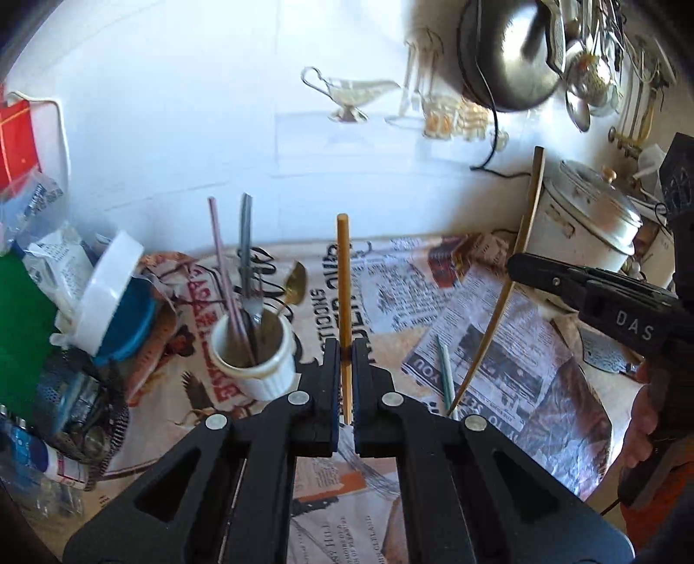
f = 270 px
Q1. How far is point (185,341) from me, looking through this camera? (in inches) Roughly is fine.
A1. 13 inches

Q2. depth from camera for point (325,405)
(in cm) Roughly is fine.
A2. 8 centimeters

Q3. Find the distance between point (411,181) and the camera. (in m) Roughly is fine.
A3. 0.41 meters

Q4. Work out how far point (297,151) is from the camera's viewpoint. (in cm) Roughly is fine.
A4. 34 centimeters

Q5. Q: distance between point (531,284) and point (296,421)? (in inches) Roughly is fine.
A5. 6 inches

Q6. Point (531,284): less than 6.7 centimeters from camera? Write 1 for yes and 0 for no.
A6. 0

